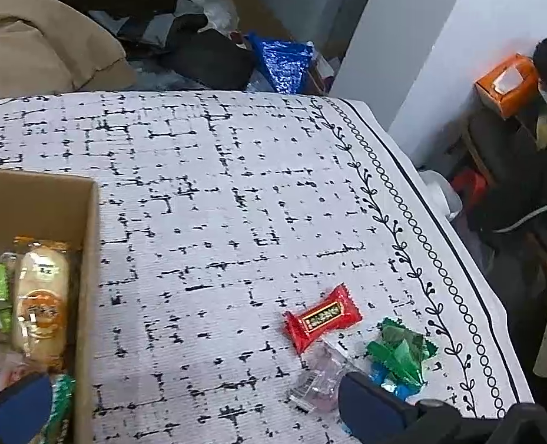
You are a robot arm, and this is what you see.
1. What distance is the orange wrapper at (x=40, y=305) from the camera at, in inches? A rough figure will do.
About 10 in.
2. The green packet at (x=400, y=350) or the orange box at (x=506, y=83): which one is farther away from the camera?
The more distant is the orange box.
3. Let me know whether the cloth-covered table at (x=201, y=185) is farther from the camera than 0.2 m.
yes
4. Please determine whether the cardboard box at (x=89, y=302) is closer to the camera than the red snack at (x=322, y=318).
yes
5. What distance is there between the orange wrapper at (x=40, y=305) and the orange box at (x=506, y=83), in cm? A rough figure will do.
About 95 cm apart.
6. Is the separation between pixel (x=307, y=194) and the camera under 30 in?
yes
